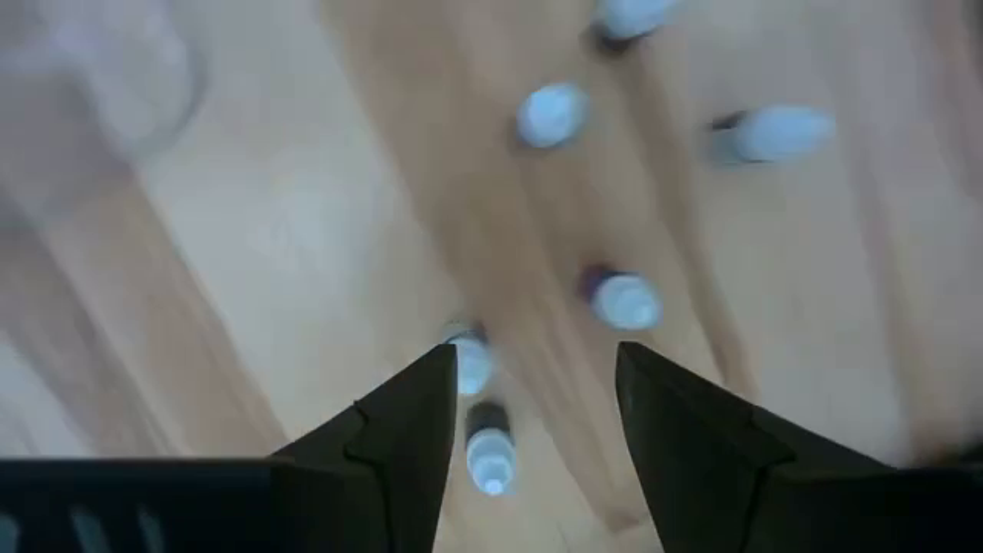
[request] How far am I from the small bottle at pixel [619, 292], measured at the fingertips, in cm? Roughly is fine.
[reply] 7
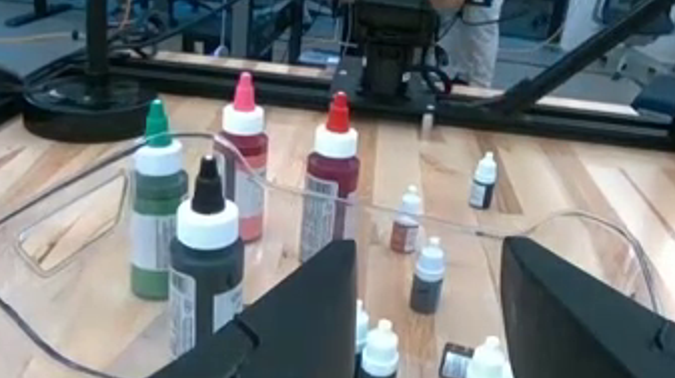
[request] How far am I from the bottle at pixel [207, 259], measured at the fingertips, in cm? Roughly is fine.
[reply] 17
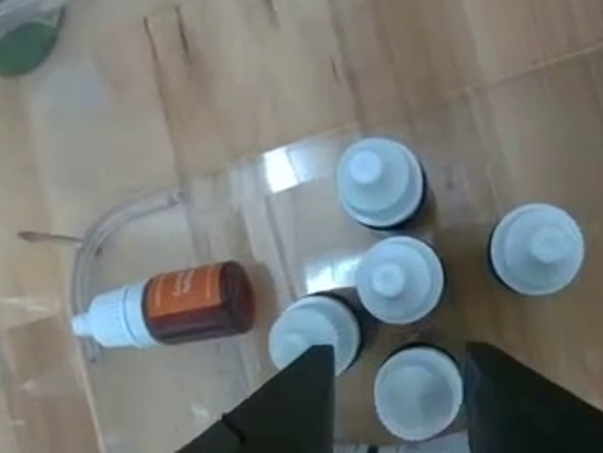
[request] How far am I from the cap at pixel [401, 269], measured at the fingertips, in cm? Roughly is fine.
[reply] 2
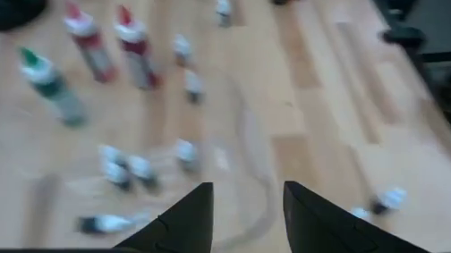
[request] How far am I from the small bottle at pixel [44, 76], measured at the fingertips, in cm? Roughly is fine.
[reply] 31
